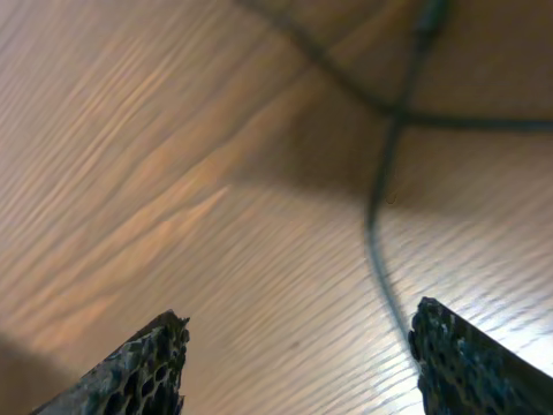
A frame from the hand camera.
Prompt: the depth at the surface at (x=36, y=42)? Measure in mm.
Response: ~267 millimeters

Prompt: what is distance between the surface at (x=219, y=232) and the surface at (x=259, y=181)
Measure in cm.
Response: ~3.8 centimeters

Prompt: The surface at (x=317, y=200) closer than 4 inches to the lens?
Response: no

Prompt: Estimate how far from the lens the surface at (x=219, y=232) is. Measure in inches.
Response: ~8.4 inches

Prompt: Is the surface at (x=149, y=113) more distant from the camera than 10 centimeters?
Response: yes

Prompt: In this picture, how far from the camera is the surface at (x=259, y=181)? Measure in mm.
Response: ~203 millimeters

